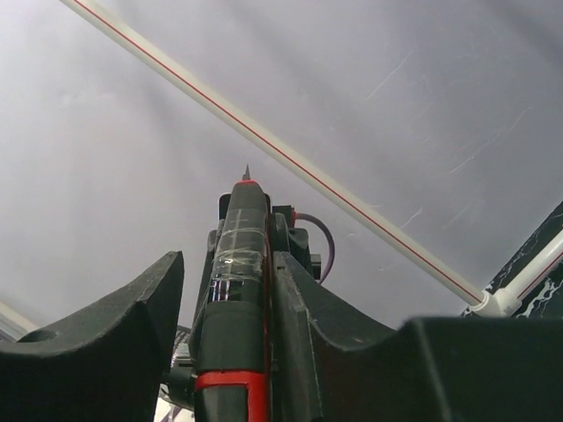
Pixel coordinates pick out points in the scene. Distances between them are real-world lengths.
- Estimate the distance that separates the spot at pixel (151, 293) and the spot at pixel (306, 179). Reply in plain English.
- I get 0.445 meters.
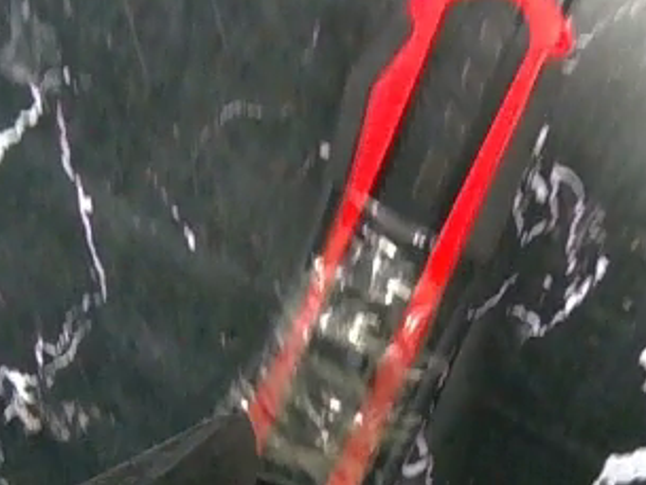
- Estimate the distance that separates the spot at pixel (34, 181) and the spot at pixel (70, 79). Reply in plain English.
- I get 0.021 meters.
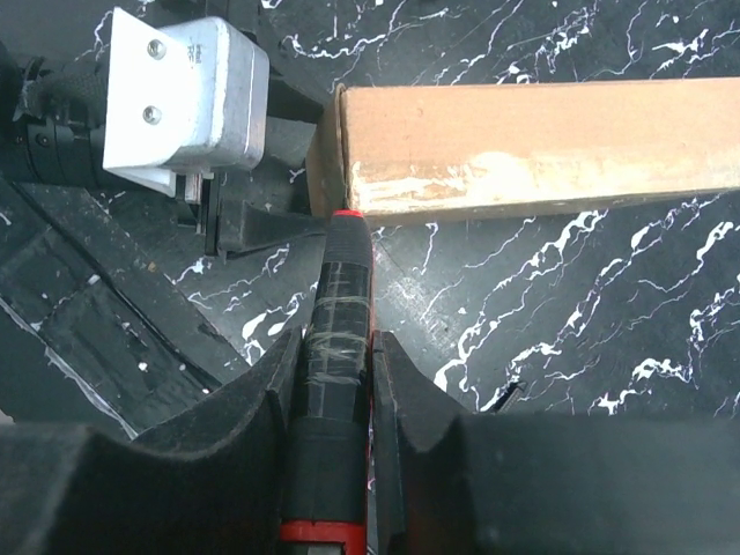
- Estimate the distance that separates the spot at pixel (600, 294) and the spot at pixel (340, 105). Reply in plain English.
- I get 0.338 meters.
